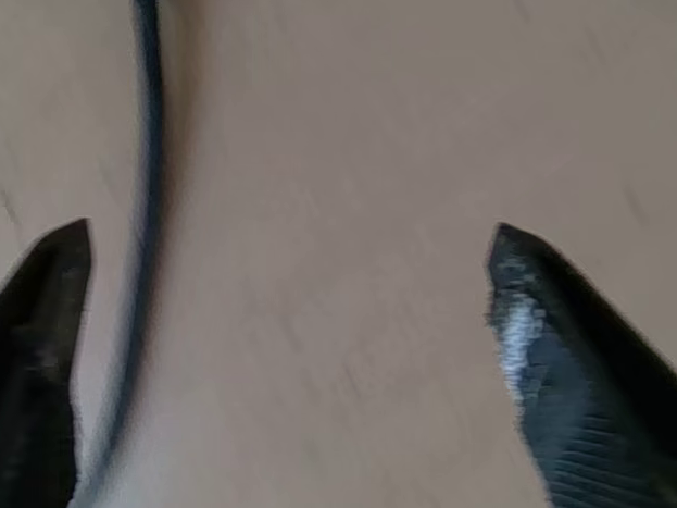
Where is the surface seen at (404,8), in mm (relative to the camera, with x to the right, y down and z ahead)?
(12, -48, 143)

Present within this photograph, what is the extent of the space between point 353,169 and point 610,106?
5.2 cm

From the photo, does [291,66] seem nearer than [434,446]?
Yes

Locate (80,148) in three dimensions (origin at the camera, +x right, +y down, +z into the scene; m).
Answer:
(-0.056, -0.023, 0.149)

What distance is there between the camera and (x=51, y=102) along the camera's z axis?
0.145 meters

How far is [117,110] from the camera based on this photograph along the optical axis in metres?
0.146

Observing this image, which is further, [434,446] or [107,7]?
[434,446]

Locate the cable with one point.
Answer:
(152,162)

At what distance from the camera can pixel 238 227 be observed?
0.516ft

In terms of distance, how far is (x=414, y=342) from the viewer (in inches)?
6.69

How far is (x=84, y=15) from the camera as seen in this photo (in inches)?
5.49

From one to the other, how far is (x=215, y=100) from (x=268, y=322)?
52mm

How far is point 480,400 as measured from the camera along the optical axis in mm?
177

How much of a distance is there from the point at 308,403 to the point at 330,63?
8.0cm

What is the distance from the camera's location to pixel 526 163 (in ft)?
0.511

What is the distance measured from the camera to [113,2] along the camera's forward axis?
139 millimetres

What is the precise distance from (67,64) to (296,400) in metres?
0.094
